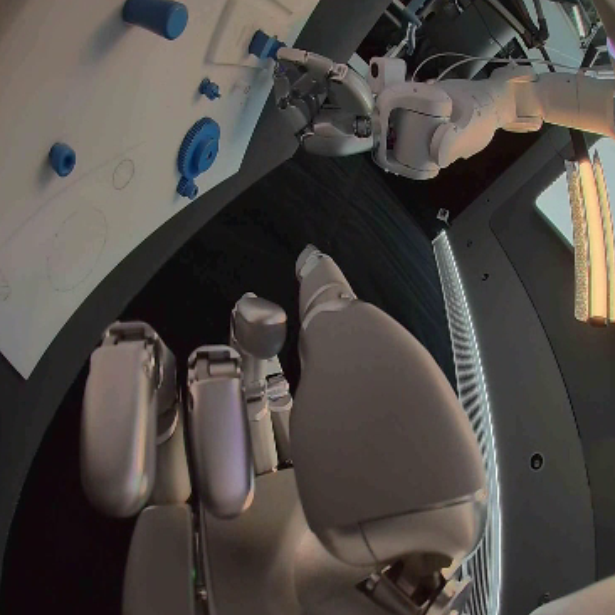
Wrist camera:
Need depth of point (412, 215) from the camera.
Approximately 8.8 ft.

What's the straight distance from point (489, 183) over to point (501, 390)?
Approximately 7.1 ft.

Is it point (390, 226) or point (466, 365) that's closer to the camera?
Point (466, 365).

